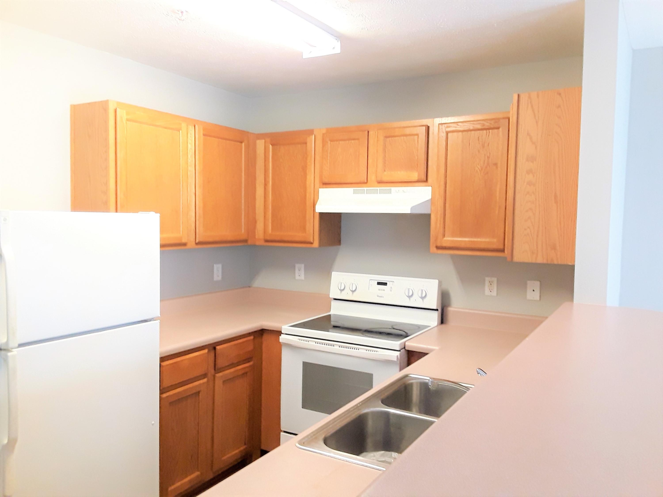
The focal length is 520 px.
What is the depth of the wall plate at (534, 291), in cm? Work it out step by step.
Edges: (533, 280), (533, 300)
Actual size ≈ 11.3 cm
Size in pixels = 300 - 280 = 20 px
Distance = focal length × actual size / size in pixels = 520 × 11.3 / 20 = 293.8 cm
